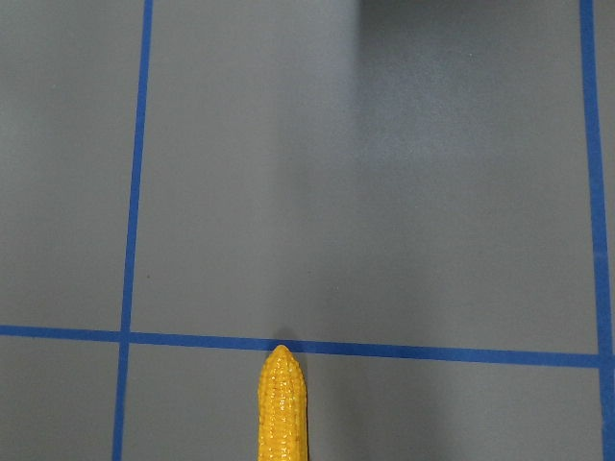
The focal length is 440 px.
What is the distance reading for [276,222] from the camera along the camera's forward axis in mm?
396

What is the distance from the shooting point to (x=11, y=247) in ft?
1.498

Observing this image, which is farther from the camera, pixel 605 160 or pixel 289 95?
pixel 289 95

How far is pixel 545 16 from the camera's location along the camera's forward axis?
0.365 meters

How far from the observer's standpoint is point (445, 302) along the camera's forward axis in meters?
0.357

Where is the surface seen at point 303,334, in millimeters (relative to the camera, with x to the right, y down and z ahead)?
(-4, 91, 379)

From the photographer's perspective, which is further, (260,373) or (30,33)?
(30,33)

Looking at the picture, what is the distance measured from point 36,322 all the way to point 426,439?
381 mm

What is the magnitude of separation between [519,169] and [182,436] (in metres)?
0.367

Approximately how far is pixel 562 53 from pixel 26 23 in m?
0.540

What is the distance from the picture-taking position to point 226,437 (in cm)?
38.4

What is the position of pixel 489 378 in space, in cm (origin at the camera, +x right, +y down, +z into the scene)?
(14.1, 11.6, 34.4)

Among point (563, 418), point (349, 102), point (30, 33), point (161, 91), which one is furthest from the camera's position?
point (30, 33)

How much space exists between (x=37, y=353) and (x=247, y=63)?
0.349 metres

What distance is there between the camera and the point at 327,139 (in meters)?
0.394

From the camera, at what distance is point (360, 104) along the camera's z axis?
391 millimetres

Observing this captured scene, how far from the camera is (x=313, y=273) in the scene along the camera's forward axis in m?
0.383

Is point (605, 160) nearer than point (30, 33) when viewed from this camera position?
Yes

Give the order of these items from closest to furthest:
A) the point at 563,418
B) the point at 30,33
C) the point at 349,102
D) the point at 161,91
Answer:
the point at 563,418
the point at 349,102
the point at 161,91
the point at 30,33

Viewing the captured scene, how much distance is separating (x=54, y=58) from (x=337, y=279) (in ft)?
1.261

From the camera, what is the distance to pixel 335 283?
0.378m

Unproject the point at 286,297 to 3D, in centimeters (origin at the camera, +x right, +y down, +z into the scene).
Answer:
(-1.8, 5.9, 38.6)

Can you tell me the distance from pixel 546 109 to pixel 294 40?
8.90 inches
